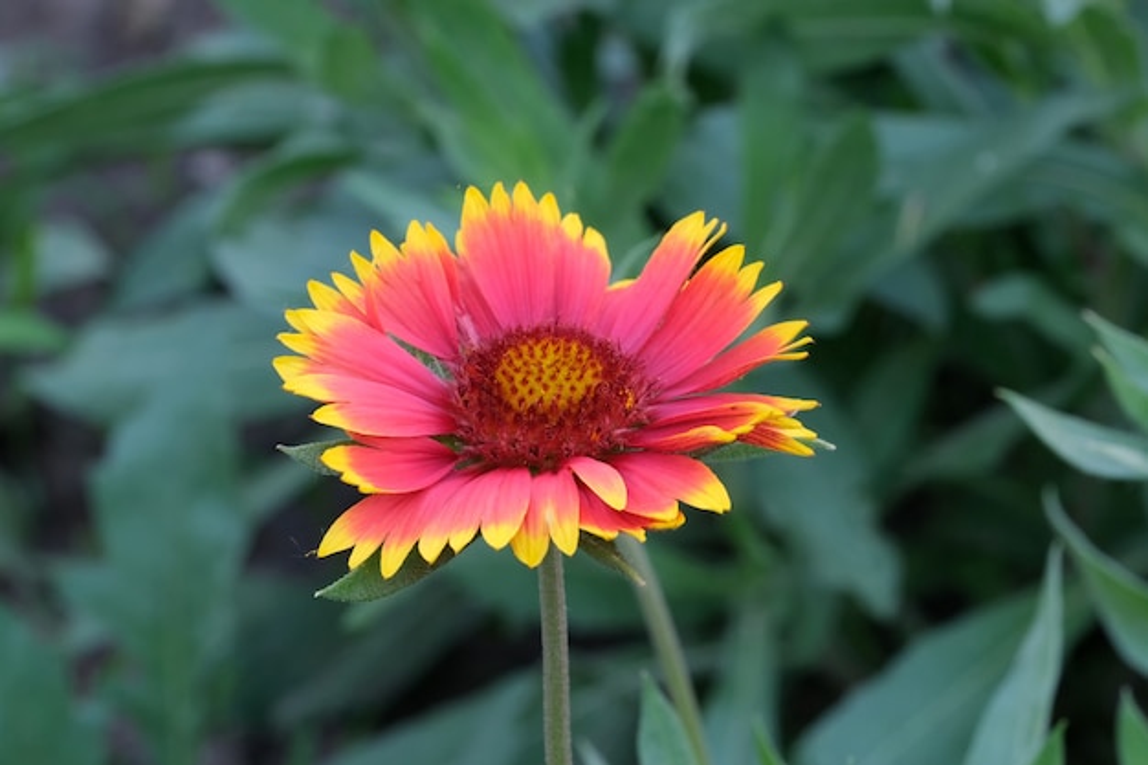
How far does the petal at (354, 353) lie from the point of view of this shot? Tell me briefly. I'd say 0.294 meters.
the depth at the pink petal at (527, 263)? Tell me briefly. 0.316 meters, roughly.
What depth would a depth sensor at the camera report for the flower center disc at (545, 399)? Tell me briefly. I'd say 0.308 meters.
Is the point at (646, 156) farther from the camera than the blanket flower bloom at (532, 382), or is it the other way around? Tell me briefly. My answer is the point at (646, 156).
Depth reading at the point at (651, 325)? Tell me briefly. The camera is 0.312 meters from the point at (651, 325).
